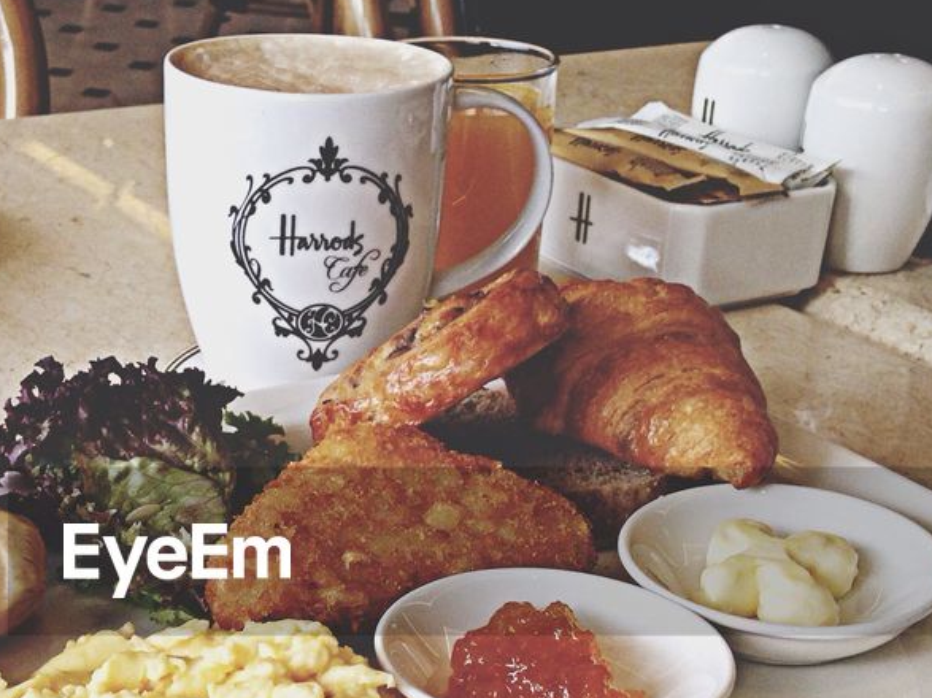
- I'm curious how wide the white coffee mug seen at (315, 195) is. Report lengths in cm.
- 9.6 cm
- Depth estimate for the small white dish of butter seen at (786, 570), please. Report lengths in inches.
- 18.8 in
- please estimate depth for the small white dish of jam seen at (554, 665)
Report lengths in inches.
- 17.3 in
